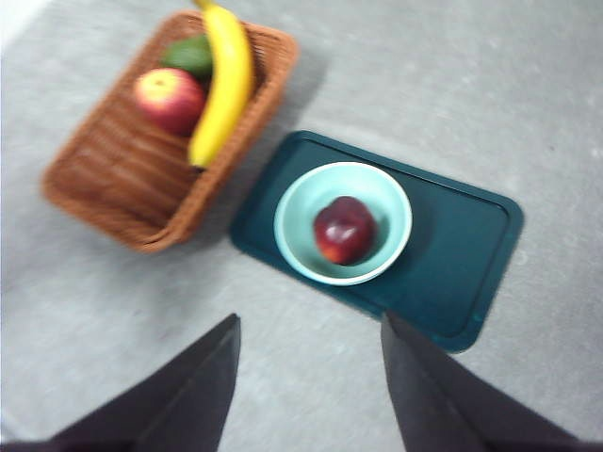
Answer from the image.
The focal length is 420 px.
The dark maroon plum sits 37.4 centimetres from the camera.
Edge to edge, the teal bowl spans 12.5 centimetres.
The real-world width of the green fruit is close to 5.5 centimetres.
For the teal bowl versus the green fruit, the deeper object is the green fruit.
